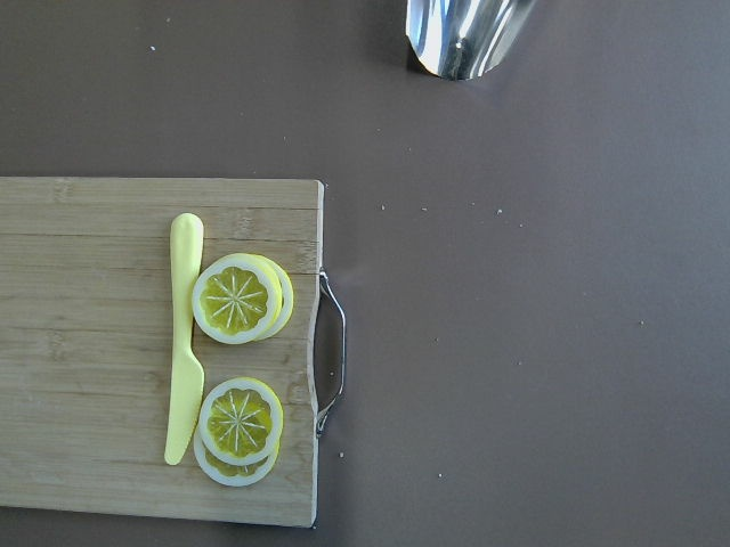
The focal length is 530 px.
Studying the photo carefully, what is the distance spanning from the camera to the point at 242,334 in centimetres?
35.0

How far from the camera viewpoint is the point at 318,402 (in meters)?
0.374

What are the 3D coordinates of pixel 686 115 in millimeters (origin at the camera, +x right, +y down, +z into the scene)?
(216, -106, 356)

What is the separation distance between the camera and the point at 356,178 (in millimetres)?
374

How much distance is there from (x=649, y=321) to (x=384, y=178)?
20.5cm

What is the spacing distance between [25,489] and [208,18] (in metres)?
0.365

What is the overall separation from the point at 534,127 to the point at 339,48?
0.486 feet

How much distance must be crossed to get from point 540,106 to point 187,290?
10.72 inches

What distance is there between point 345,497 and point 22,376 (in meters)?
0.246

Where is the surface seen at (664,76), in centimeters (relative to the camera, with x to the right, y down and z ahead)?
(20.3, -13.3, 35.7)

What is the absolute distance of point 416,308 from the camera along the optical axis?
370mm

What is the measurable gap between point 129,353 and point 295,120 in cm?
20.3

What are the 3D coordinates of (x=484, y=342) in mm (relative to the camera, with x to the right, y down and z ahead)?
(82, 49, 366)

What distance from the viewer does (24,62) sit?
39.6 centimetres

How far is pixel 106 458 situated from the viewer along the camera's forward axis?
372 mm

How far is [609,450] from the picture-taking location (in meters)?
0.359

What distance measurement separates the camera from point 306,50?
14.88 inches

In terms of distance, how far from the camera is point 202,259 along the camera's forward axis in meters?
0.364
